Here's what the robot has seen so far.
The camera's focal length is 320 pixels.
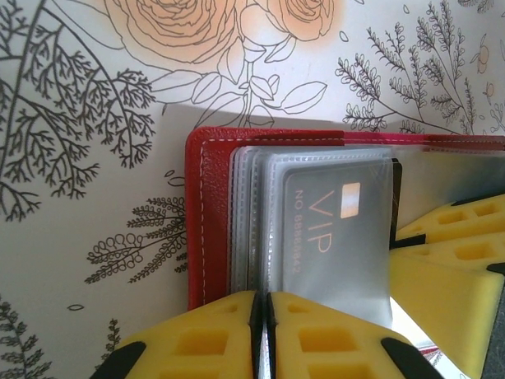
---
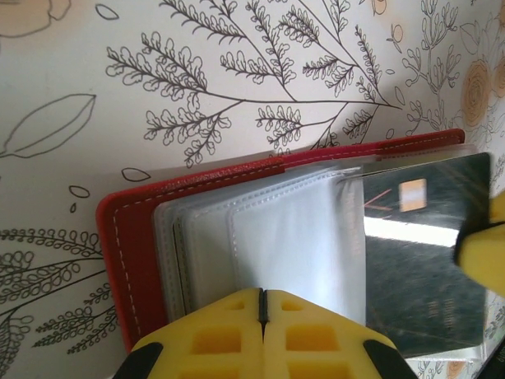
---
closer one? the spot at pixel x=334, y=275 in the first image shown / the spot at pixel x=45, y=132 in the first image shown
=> When the spot at pixel x=334, y=275 in the first image shown and the spot at pixel x=45, y=132 in the first image shown are compared by distance to the camera, the closer is the spot at pixel x=45, y=132 in the first image shown.
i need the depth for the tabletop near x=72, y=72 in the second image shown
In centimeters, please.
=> The depth of the tabletop near x=72, y=72 in the second image shown is 6.9 cm.
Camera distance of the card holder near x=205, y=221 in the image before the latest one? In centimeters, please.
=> The camera sees the card holder near x=205, y=221 in the image before the latest one at a depth of 8.4 cm.
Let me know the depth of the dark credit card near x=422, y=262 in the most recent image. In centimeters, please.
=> From the lens, the dark credit card near x=422, y=262 in the most recent image is about 11.6 cm away.
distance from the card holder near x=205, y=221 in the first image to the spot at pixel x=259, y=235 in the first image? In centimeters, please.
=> The Euclidean distance from the card holder near x=205, y=221 in the first image to the spot at pixel x=259, y=235 in the first image measures 1.6 cm.
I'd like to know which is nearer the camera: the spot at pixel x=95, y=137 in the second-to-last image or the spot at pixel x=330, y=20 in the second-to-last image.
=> Between the spot at pixel x=330, y=20 in the second-to-last image and the spot at pixel x=95, y=137 in the second-to-last image, the nearer to the camera turns out to be the spot at pixel x=95, y=137 in the second-to-last image.
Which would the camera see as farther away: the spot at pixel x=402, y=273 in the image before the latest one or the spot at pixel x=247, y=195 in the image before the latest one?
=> Of the spot at pixel x=402, y=273 in the image before the latest one and the spot at pixel x=247, y=195 in the image before the latest one, the one sitting further away is the spot at pixel x=402, y=273 in the image before the latest one.
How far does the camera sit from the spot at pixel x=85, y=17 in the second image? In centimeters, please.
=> The camera is separated from the spot at pixel x=85, y=17 in the second image by 6.8 cm.
